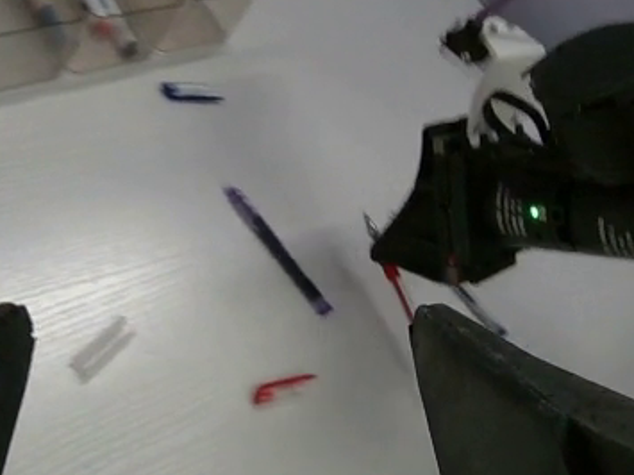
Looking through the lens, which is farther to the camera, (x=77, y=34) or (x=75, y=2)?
(x=75, y=2)

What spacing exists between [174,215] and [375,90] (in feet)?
0.871

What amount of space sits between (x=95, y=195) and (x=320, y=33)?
0.977ft

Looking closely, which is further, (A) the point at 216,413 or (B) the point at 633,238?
(A) the point at 216,413

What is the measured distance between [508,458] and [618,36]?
27.2cm

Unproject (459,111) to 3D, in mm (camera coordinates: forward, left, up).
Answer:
(707, -139, 124)

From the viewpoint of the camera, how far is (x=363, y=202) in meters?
0.575

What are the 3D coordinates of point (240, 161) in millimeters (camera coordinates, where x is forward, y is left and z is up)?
(523, 58, 57)

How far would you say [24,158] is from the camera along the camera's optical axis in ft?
1.398

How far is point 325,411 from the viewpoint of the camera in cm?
46.4

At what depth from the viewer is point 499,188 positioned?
0.405 meters

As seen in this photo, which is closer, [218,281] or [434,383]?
[434,383]

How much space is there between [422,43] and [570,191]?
0.390 m

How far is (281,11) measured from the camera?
0.631 meters

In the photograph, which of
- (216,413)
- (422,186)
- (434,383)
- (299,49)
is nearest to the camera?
(434,383)

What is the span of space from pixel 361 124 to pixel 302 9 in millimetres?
128

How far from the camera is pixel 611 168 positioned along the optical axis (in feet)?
1.076

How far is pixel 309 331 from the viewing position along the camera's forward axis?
0.486m

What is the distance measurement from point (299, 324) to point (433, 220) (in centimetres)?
11.5

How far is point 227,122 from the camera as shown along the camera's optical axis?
534mm

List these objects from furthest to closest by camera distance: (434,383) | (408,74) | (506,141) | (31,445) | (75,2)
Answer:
(408,74) → (75,2) → (506,141) → (31,445) → (434,383)

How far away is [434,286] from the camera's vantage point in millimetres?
574

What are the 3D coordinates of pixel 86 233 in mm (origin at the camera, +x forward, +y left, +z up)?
(427, 145, 3)
